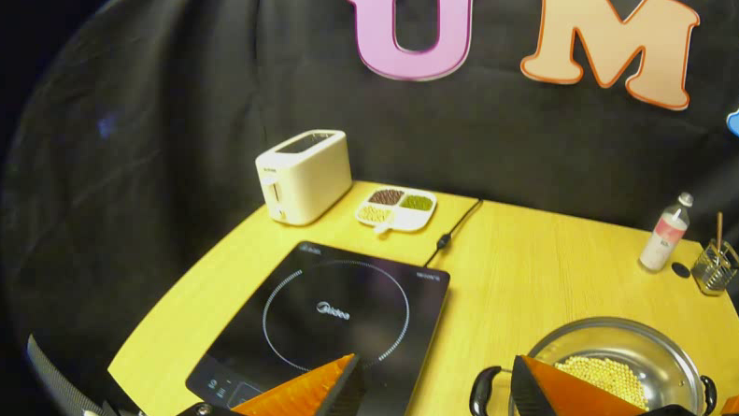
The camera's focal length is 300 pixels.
3D distance between the point at 519,345 and the steel pot at 675,362 (meters) = 0.224
closer to viewer the white toaster at 304,175 vs the black induction cooktop at 328,320 = black induction cooktop
the divided snack dish at 395,208 depth value (meters) = 0.632
nearest pick (the point at 219,277, the steel pot at 675,362) = steel pot at 675,362
the bottle at 666,233 depth (meters) = 0.323
the white toaster at 304,175 ↔ the point at 690,193 distance (meters) = 0.819
